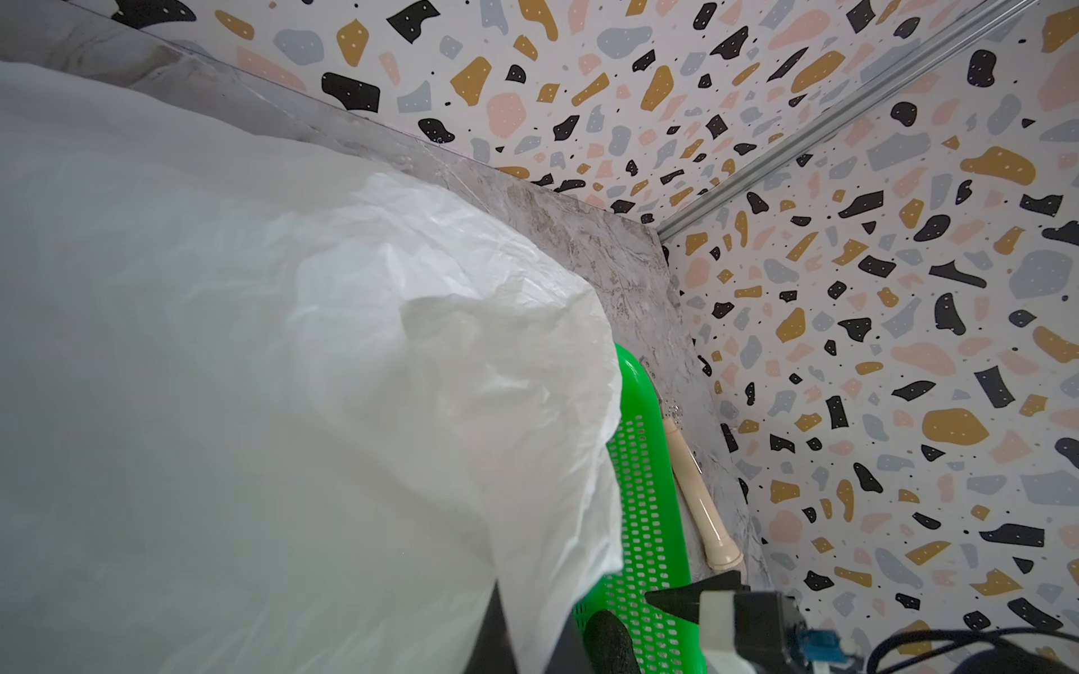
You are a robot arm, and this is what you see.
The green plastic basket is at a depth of 14.6 inches.
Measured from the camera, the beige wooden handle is 20.8 inches away.
